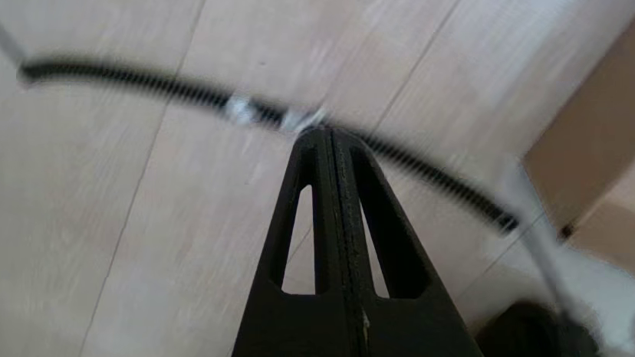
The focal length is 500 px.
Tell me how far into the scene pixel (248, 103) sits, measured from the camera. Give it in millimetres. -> The camera is 495mm from pixel (248, 103).
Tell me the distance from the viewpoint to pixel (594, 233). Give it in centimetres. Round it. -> Roughly 44cm.
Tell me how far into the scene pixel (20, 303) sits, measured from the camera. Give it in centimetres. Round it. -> It's 73cm away.
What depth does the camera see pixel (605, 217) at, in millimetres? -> Pixel (605, 217) sits about 480mm away.
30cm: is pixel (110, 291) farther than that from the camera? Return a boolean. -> True
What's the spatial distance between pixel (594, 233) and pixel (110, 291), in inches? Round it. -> Around 23in.
